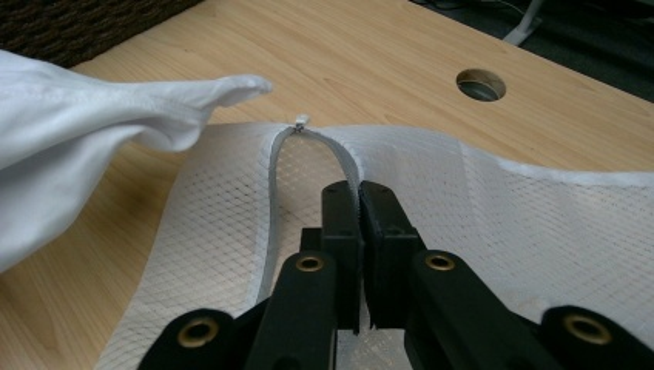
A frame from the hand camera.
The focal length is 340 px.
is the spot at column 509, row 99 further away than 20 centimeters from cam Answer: yes
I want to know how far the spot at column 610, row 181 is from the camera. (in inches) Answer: The camera is 10.2 inches from the spot at column 610, row 181.
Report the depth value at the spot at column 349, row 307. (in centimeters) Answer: Somewhere near 7.8 centimeters.
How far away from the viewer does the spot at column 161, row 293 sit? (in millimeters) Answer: The camera is 214 millimeters from the spot at column 161, row 293.
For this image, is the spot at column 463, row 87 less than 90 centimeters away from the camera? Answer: yes
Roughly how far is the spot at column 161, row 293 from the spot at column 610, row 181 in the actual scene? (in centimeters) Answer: It comes to 33.7 centimeters.
